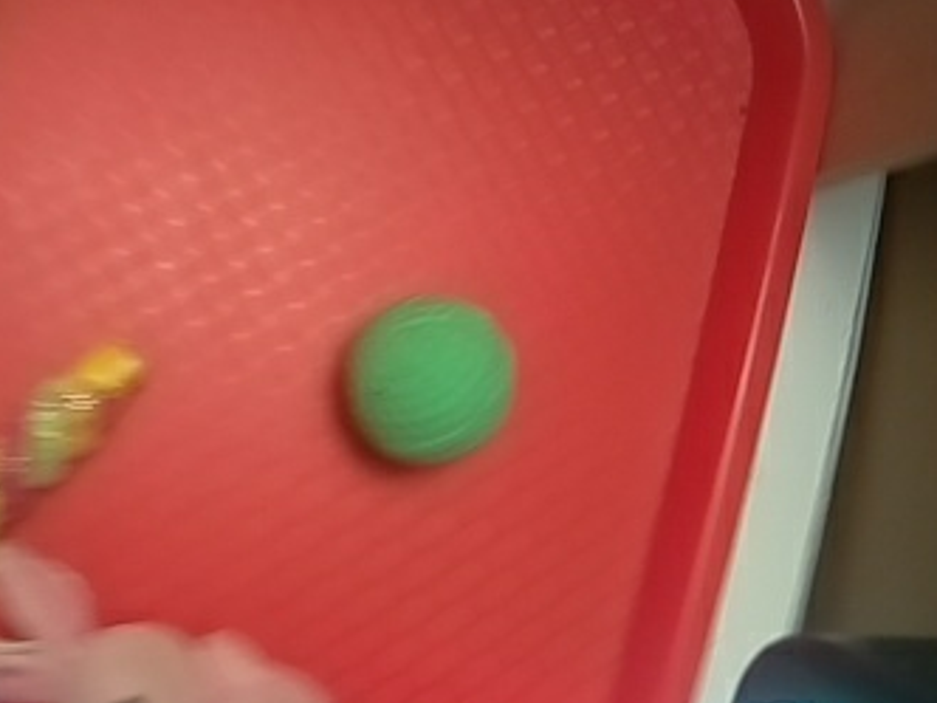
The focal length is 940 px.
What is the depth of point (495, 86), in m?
0.26
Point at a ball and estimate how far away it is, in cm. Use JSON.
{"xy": [433, 368], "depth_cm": 22.2}
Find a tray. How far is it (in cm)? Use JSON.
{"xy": [283, 103], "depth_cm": 24.5}
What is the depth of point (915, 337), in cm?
27.4
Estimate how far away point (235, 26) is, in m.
0.24
